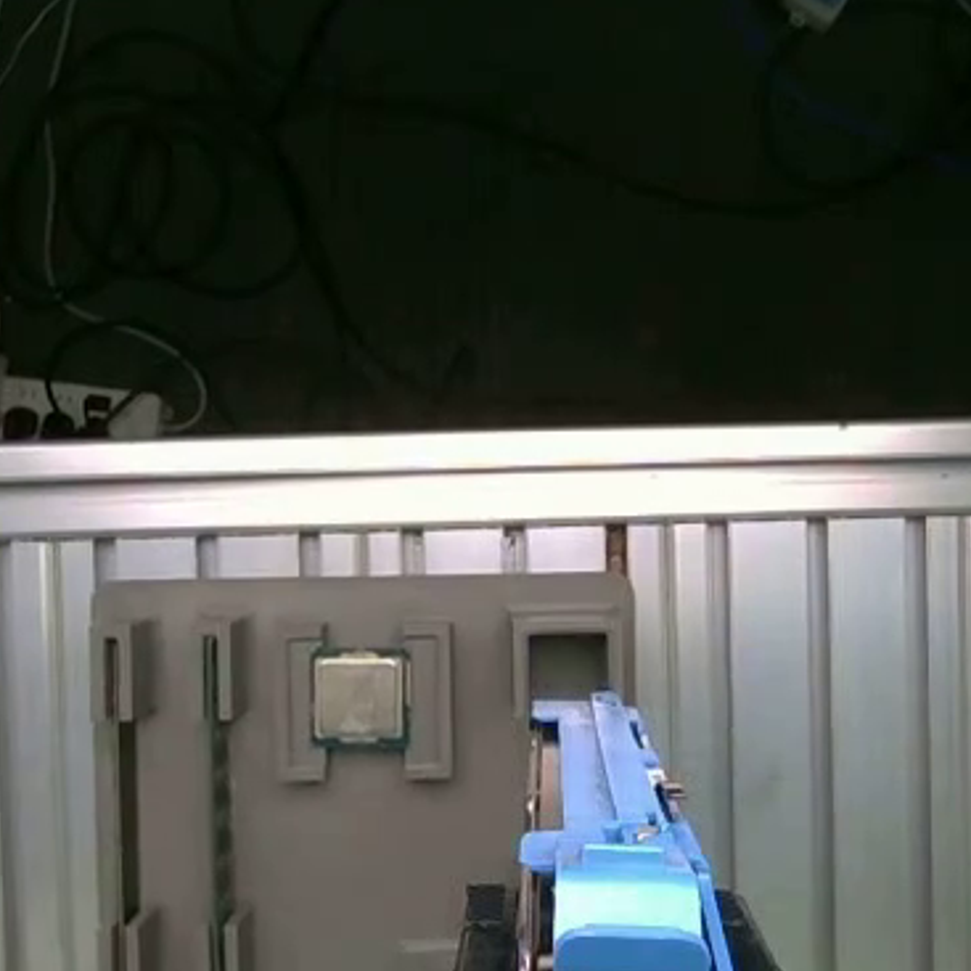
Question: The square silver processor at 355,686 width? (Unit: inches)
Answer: Around 1.3 in.

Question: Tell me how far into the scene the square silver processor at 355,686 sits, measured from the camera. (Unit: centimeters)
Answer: Around 38.8 cm.

